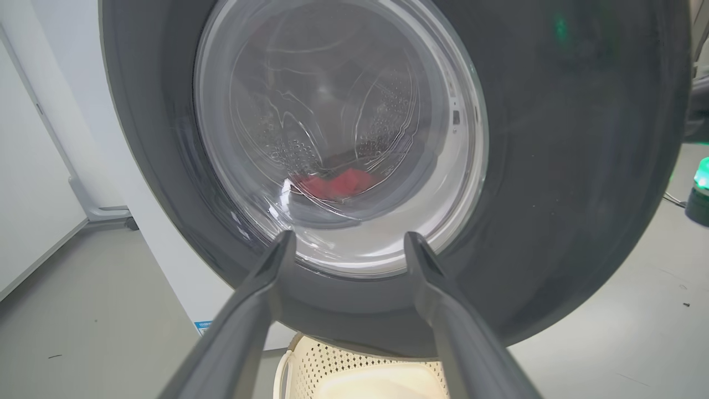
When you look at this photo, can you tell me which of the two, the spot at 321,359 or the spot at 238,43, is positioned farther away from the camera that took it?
the spot at 321,359
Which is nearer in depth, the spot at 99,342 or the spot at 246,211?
the spot at 246,211
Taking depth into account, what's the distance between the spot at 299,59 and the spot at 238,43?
2.6 in
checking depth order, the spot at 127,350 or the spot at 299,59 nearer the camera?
the spot at 299,59
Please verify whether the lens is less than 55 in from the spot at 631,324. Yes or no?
yes
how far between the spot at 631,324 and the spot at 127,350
43.2 in
